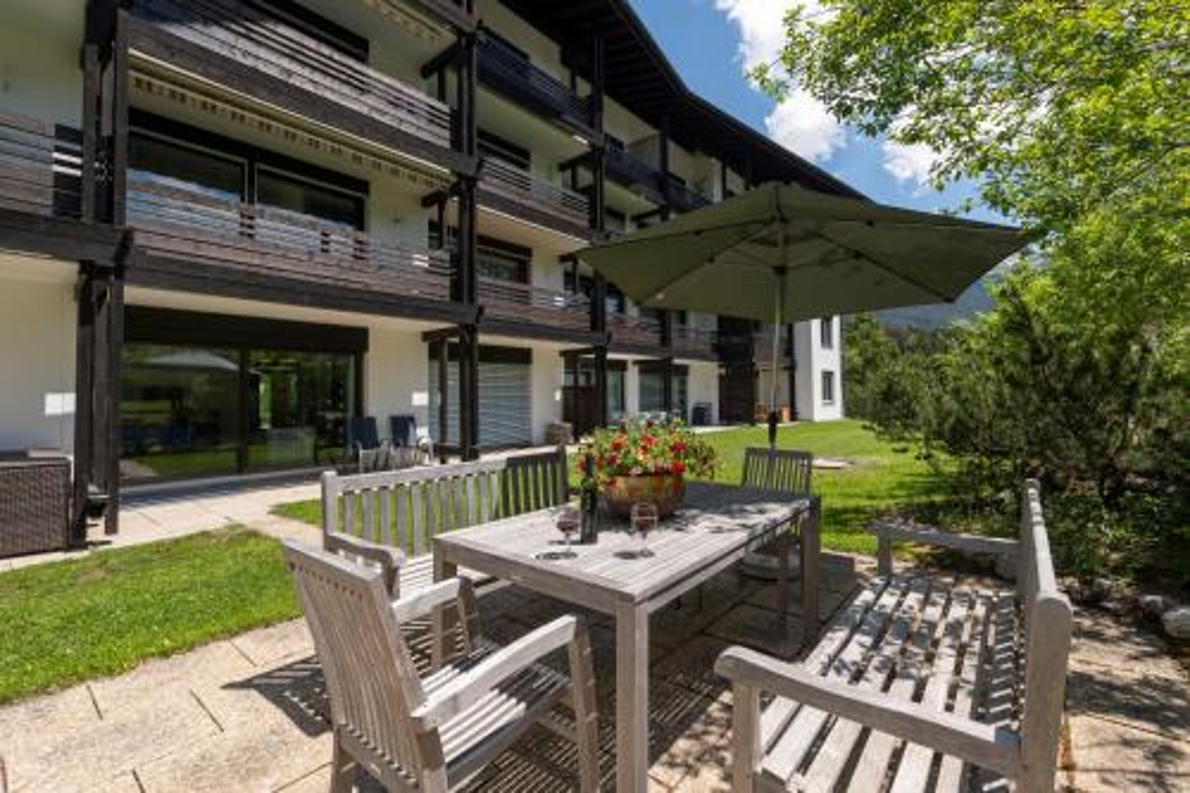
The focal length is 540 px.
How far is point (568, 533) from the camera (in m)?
2.62
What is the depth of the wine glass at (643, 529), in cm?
239.8
